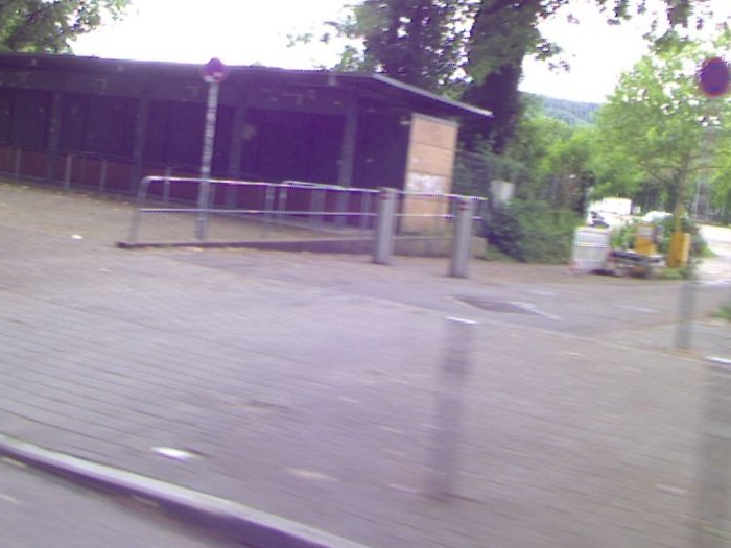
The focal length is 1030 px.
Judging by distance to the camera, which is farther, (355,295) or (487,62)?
(487,62)

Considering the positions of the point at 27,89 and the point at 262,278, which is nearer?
the point at 262,278

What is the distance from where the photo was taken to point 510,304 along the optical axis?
45.5 ft

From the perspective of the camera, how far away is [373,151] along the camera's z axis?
23.6 meters

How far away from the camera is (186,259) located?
14.0m

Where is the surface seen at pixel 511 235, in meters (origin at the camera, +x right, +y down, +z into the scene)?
(3.73, -0.97, 26.70)

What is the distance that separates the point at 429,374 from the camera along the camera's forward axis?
8431 mm

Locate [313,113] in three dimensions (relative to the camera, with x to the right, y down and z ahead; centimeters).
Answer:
(-116, -343, 2263)

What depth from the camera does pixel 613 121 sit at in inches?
2002

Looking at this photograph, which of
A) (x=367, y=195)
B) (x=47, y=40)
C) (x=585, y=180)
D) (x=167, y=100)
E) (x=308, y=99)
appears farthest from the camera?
(x=47, y=40)

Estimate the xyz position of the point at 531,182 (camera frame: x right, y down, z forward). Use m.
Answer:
(4.90, -2.64, 30.78)

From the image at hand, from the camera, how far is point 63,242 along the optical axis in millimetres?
14245

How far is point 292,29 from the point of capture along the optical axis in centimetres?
3451

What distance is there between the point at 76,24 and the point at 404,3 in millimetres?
17930

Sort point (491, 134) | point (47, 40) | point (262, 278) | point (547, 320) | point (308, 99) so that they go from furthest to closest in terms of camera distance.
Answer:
point (47, 40)
point (491, 134)
point (308, 99)
point (262, 278)
point (547, 320)

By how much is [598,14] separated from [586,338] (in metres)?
25.8

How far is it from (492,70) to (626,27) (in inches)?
188

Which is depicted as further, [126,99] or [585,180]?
[585,180]

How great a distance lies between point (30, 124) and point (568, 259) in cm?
1591

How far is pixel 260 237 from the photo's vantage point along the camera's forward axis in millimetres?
18849

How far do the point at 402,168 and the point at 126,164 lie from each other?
327 inches

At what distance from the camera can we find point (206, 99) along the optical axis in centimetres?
2414

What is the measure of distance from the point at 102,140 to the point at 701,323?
1808cm
